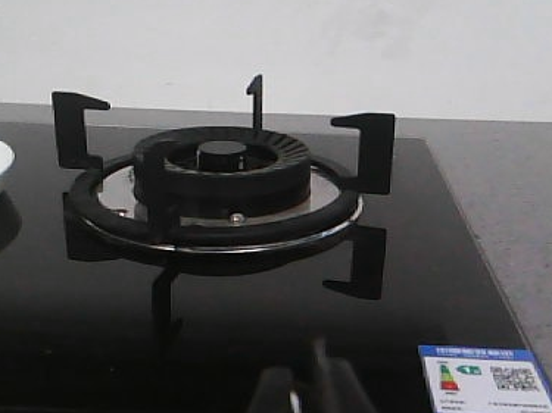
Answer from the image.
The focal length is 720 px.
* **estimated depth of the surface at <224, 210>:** 40.1 cm.
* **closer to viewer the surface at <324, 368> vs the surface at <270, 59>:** The surface at <324, 368>.
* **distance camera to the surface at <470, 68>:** 70.6 cm.
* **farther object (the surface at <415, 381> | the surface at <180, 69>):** The surface at <180, 69>.
